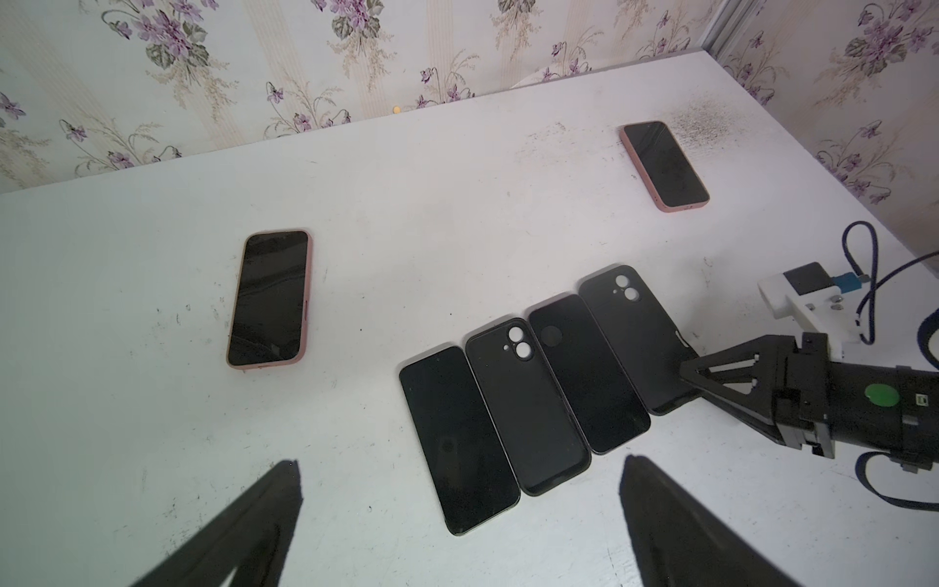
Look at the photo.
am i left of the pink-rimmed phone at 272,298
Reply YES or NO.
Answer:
NO
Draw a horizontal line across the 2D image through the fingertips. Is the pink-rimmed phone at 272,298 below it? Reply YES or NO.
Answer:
NO.
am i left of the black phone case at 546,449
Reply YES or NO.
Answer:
YES
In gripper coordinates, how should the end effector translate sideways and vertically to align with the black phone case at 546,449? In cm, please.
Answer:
To line the gripper up with the black phone case at 546,449 in its own frame, it should move 7.8cm right and 17.9cm down.
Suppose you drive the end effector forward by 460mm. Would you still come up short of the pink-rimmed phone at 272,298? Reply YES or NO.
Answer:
NO
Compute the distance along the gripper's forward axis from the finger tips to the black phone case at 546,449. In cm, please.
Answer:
The black phone case at 546,449 is 15.2cm ahead.
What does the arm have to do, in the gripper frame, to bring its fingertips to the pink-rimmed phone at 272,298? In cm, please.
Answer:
Move the gripper 20.8cm left, 8.1cm down and 25.3cm forward.
